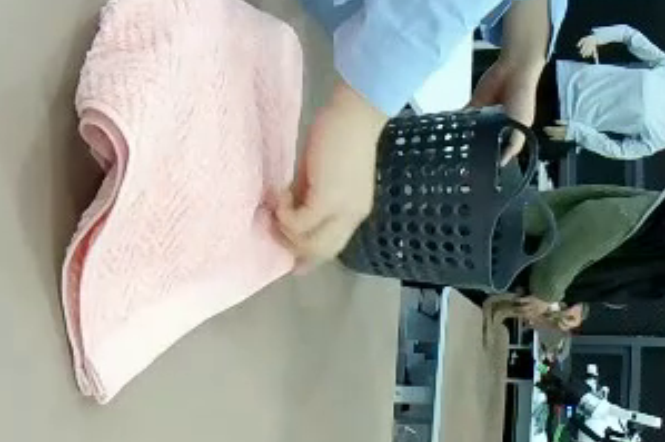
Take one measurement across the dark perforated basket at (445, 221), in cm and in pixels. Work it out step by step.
Real size ~ 20.7 cm
Edges: (443, 286), (465, 112)
Size in the image = sqrt((465 - 443)**2 + (286 - 112)**2) = 175 px
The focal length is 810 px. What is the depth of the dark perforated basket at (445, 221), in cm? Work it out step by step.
Depth = focal length * real size / size in the image = 810 * 20.7 / 175 = 95.8 cm
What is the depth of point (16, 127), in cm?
43.8
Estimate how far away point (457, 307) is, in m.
2.282
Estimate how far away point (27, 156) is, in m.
0.450
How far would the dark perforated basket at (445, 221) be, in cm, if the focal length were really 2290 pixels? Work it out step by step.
Depth = focal length * real size / size in the image = 2290 * 20.7 / 175 = 270.9 cm
